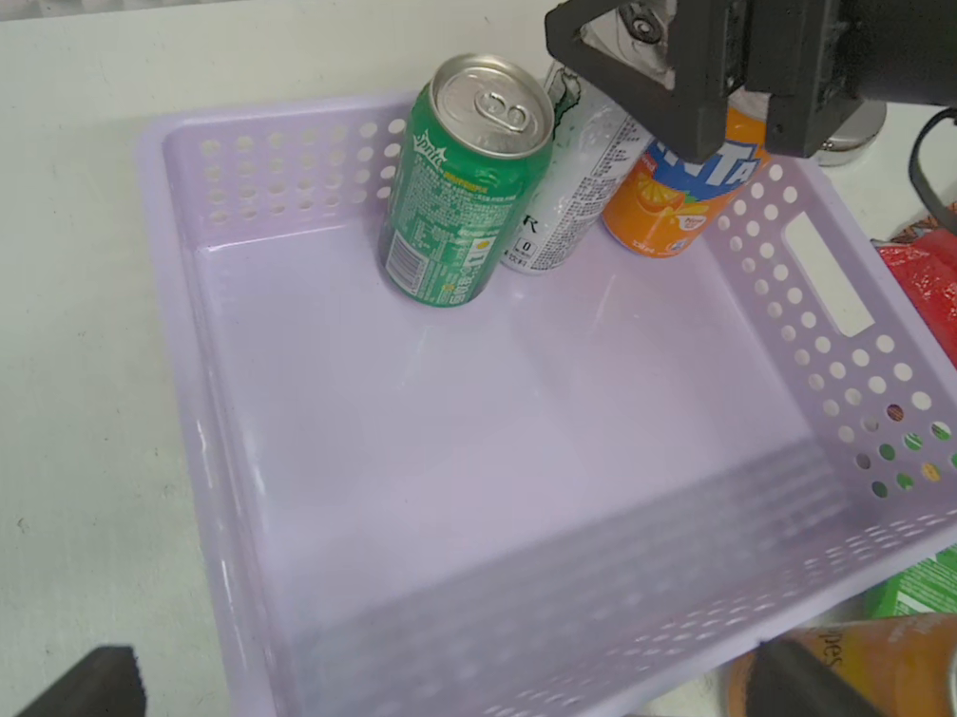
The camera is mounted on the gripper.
Q1. Which thirds line would the orange can located at (x=681, y=191) have to cross the centre of the frame to reach: right or left? Answer in JSON.
A1. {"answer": "left"}

Q2. Scanning the image column by column from left to right, which do you reach first, the green can located at (x=466, y=181) or the orange can located at (x=681, y=191)? Answer in JSON.
A2. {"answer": "the green can"}

